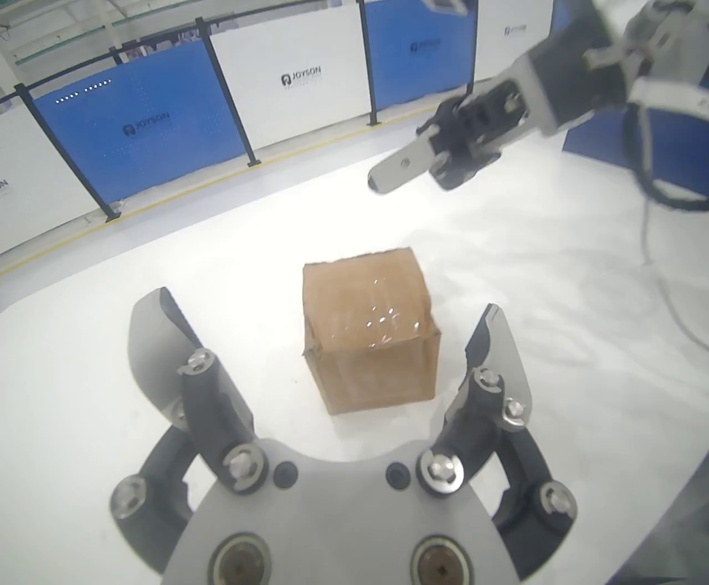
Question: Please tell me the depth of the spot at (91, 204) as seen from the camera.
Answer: 238 cm

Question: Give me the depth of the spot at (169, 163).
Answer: 246 cm

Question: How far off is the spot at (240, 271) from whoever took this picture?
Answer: 36 cm

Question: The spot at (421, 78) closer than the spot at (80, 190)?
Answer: nope

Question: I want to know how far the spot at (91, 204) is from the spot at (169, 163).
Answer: 84 cm

